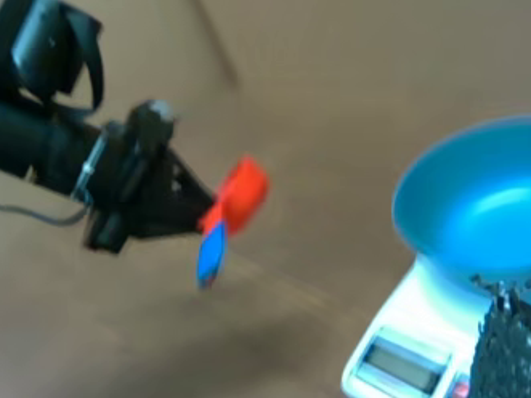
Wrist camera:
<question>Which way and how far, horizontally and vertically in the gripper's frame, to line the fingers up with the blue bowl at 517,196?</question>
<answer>24.1 cm right and 16.6 cm down</answer>
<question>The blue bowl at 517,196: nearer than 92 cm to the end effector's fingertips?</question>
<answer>yes</answer>
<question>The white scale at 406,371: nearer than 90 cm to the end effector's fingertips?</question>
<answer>yes</answer>
